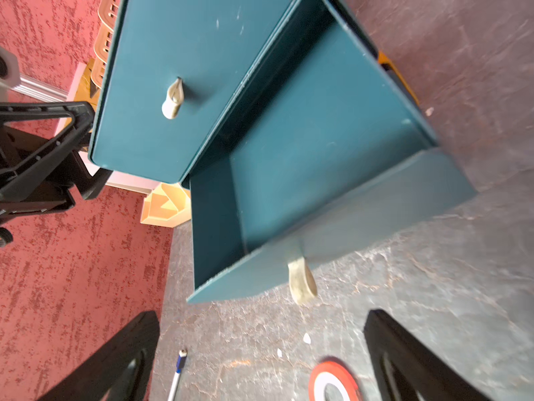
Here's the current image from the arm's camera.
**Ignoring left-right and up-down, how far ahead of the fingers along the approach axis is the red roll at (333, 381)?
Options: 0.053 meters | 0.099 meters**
0.053 meters

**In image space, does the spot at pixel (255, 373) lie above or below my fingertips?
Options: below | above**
below

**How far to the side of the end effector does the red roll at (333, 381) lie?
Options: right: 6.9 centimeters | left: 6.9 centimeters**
right: 6.9 centimeters

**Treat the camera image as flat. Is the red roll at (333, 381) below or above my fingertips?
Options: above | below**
below

